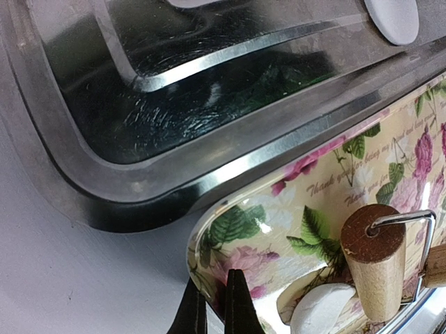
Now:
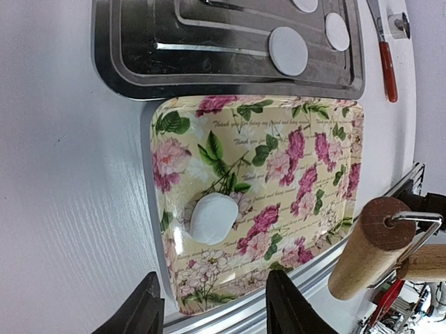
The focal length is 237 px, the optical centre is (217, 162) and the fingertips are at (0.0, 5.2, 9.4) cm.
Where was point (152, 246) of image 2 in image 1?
out of view
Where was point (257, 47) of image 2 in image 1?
[347, 9]
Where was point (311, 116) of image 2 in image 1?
[435, 102]
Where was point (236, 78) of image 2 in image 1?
[333, 86]
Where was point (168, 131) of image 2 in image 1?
[227, 241]
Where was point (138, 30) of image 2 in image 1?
[94, 71]
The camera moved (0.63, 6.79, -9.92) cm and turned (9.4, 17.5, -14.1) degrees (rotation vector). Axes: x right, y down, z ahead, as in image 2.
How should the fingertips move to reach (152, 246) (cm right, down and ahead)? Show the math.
Same point in image 1: out of view, so can't triangulate
Depth by eye ≈ 19.5 cm
Right of the camera ≈ -5.7 cm
Down from the camera ≈ 7.4 cm
Offset = (right, down, depth) - fingertips = (-5.7, 7.4, 19.5) - (0.0, 5.2, 9.4) = (-5.7, 2.2, 10.1) cm
Between the fingers? no
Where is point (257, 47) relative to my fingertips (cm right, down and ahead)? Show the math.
Same point in image 1: (347, 9)
Lens distortion: noticeable, but triangulation still works here
Without the rotation = (347, 9) rotated by (-9.4, -17.5, 14.1) degrees = (281, 94)
Disparity in y = 94 - 47 = 47 px
Pixels from centre = 94 - 162 = -68 px
Depth = (focal length * move down - pixels from centre * move ahead) / disparity = (237 * 6.79 - (-68) * (-9.92)) / 47 = (1609.23 - 674.56) / 47 = 934.67 / 47 = 19.9 cm
Right of the camera ≈ 3.7 cm
Down from the camera ≈ -10.6 cm
Offset = (right, down, depth) - fingertips = (3.7, -10.6, 19.9) - (0.0, 5.2, 9.4) = (3.7, -15.8, 10.5) cm
Between the fingers? no
